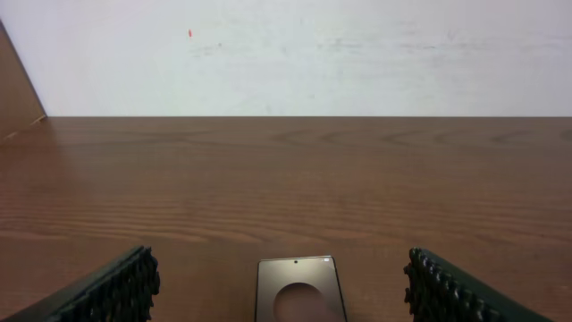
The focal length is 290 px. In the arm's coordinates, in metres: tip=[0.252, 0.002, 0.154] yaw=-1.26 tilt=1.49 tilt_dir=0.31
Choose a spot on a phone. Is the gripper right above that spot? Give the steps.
Phone: pixel (298, 288)
Spot straight below the gripper: below the image
Error right in the image ~ 0.010 m
Error up in the image ~ 0.105 m
Image right, in the arm's axes = (cos(yaw), sin(yaw)) = (cos(-1.26), sin(-1.26)) = (0.306, -0.952)
Image up, in the arm's axes = (-sin(yaw), cos(yaw)) = (0.952, 0.306)
Move = error right * image right + error up * image up = 0.010 * (0.306, -0.952) + 0.105 * (0.952, 0.306) = (0.103, 0.023) m
Goal = tip + move = (0.252, 0.002) + (0.103, 0.023) = (0.355, 0.025) m
Length of the move = sqrt(0.103**2 + 0.023**2) = 0.106 m
Lined up (within 0.02 m)? 0.106 >= 0.02, so no
